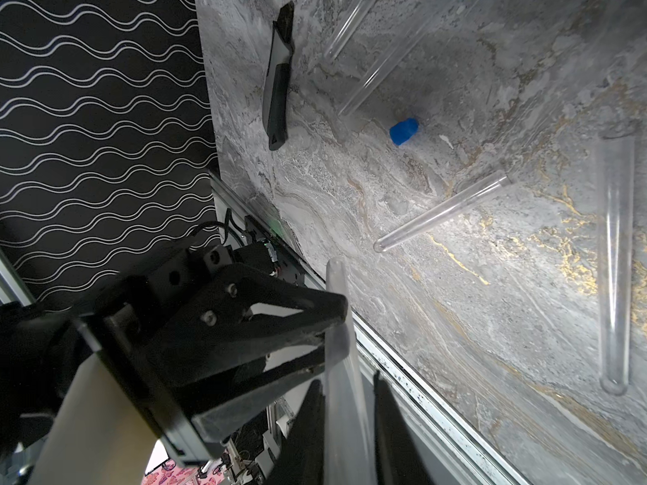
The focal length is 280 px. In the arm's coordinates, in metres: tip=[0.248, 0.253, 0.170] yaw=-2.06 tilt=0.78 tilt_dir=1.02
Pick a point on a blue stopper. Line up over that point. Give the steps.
Blue stopper: pixel (401, 132)
Spot straight below the gripper: (517, 245)
Offset right in the image ~ -0.101 m
Offset up in the image ~ 0.068 m
Image right, in the arm's axes = (cos(yaw), sin(yaw)) = (cos(-2.06), sin(-2.06)) = (-0.470, -0.883)
Image up, in the arm's axes = (-sin(yaw), cos(yaw)) = (0.883, -0.470)
Move = offset right * image right + offset up * image up = -0.101 * (-0.470, -0.883) + 0.068 * (0.883, -0.470) = (0.108, 0.057) m
New position = tip + move = (0.248, 0.253) + (0.108, 0.057) = (0.356, 0.310) m
Distance to move = sqrt(0.108**2 + 0.057**2) = 0.122 m
Lined up before moving (within 0.02 m)? 0.122 >= 0.02, so no
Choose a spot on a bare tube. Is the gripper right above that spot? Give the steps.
Bare tube: pixel (479, 192)
Spot straight below the gripper: (517, 245)
Offset right in the image ~ -0.033 m
Offset up in the image ~ 0.031 m
Image right, in the arm's axes = (cos(yaw), sin(yaw)) = (cos(-2.06), sin(-2.06)) = (-0.470, -0.883)
Image up, in the arm's axes = (-sin(yaw), cos(yaw)) = (0.883, -0.470)
Move = offset right * image right + offset up * image up = -0.033 * (-0.470, -0.883) + 0.031 * (0.883, -0.470) = (0.043, 0.015) m
New position = tip + move = (0.248, 0.253) + (0.043, 0.015) = (0.291, 0.268) m
Distance to move = sqrt(0.043**2 + 0.015**2) = 0.046 m
Lined up (within 0.02 m)? 0.046 >= 0.02, so no
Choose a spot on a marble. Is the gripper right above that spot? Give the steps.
Marble: pixel (523, 73)
Spot straight below the gripper: (517, 245)
Offset right in the image ~ -0.019 m, after correcting for the viewing angle (in raw pixels, the point is right of the landing spot)
Offset up in the image ~ 0.103 m
Image right, in the arm's axes = (cos(yaw), sin(yaw)) = (cos(-2.06), sin(-2.06)) = (-0.470, -0.883)
Image up, in the arm's axes = (-sin(yaw), cos(yaw)) = (0.883, -0.470)
Move = offset right * image right + offset up * image up = -0.019 * (-0.470, -0.883) + 0.103 * (0.883, -0.470) = (0.100, -0.032) m
New position = tip + move = (0.248, 0.253) + (0.100, -0.032) = (0.348, 0.221) m
Distance to move = sqrt(0.100**2 + (-0.032)**2) = 0.105 m
Lined up (within 0.02 m)? 0.105 >= 0.02, so no
